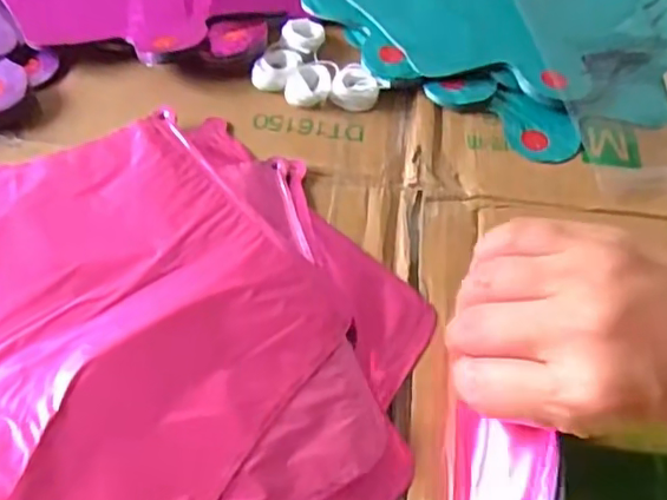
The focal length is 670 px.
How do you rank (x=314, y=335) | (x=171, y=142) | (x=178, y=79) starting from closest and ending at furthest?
(x=314, y=335) < (x=171, y=142) < (x=178, y=79)

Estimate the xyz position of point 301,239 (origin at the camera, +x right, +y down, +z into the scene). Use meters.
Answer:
(-0.016, -0.005, 0.334)

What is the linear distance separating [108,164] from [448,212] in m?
0.181

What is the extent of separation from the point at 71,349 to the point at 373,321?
0.442 feet

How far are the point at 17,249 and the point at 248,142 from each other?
5.23 inches

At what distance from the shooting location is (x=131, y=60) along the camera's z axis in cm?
40.4

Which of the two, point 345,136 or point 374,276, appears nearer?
point 374,276

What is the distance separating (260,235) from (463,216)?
0.352ft

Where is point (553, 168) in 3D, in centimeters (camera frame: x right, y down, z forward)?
(12.2, -4.5, 37.4)

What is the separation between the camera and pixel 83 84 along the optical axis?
0.401 m

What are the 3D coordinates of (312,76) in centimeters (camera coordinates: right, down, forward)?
(-1.3, -10.3, 39.9)

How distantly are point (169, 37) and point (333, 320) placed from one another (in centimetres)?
21.4

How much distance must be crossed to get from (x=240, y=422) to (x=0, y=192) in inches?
7.13

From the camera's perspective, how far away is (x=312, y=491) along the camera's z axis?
268 mm

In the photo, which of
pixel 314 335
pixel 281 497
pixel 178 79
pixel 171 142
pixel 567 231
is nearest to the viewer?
pixel 567 231

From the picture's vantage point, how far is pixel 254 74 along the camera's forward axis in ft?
1.331

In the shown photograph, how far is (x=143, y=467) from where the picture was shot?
26.6cm

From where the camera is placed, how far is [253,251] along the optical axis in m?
0.322

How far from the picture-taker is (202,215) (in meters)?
0.336

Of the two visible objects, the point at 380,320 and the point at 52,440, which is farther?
the point at 380,320

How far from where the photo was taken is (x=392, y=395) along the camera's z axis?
0.981 ft

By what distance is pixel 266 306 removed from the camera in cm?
30.6

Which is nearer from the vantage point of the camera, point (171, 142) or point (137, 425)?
point (137, 425)
